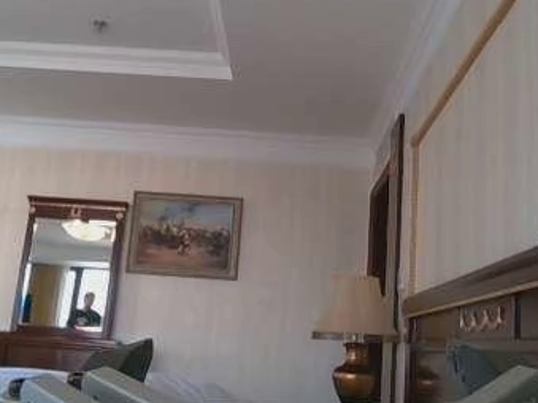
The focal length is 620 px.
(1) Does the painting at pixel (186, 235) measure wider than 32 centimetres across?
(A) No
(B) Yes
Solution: (B) Yes
